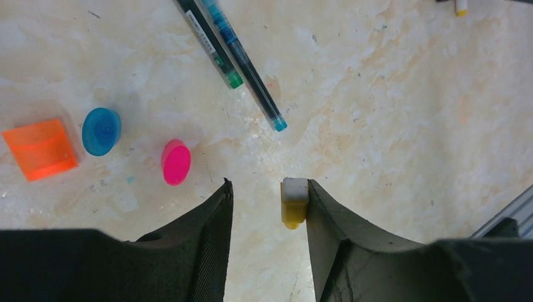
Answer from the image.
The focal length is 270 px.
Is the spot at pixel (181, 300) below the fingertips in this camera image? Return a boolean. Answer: true
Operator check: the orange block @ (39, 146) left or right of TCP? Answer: left
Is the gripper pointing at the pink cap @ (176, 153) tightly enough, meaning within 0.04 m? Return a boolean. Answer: false
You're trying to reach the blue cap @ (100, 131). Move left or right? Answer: left
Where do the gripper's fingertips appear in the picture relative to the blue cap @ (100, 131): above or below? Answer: below
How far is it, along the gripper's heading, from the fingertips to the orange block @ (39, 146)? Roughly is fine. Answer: 0.02 m
